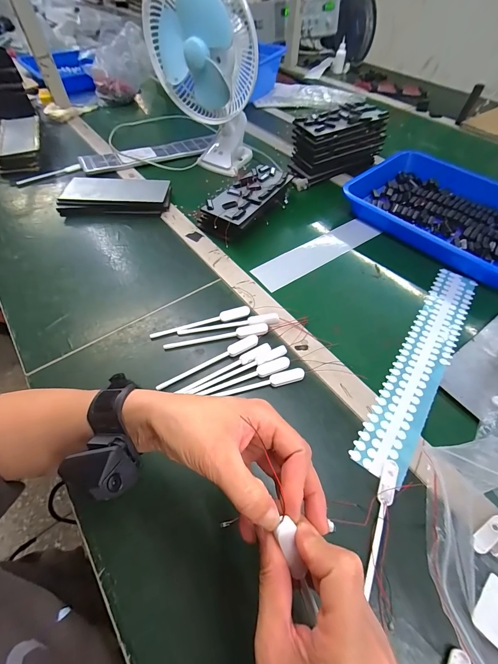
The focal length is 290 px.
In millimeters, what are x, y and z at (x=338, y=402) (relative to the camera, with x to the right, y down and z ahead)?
(111, 87, 358)

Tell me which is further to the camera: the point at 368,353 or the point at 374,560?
the point at 368,353

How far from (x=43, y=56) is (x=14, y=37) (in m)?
1.024

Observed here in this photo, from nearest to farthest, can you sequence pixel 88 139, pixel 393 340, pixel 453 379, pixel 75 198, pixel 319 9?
1. pixel 453 379
2. pixel 393 340
3. pixel 75 198
4. pixel 88 139
5. pixel 319 9

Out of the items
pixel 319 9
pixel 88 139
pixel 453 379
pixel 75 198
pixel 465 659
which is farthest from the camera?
pixel 319 9

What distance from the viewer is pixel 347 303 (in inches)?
17.96

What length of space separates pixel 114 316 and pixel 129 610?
1.085 ft

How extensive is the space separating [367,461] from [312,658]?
0.203 m

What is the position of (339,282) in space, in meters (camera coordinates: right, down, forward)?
(0.151, -0.083, 0.483)

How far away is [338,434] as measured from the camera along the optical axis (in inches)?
13.26

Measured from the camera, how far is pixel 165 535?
0.930ft

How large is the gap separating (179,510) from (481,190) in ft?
2.646

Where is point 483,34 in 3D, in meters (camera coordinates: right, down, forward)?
(1.144, -1.452, 1.409)

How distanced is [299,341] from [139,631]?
0.330 metres

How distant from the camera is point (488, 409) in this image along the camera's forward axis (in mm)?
349

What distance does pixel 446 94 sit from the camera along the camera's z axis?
0.947 m

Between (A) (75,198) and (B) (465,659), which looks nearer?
(B) (465,659)

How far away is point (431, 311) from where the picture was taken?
0.449 m

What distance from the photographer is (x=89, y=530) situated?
0.277 m

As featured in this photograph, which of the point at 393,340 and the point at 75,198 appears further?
the point at 75,198

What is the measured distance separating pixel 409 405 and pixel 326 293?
201mm

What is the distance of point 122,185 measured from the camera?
0.580m

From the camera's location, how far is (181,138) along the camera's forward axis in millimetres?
764
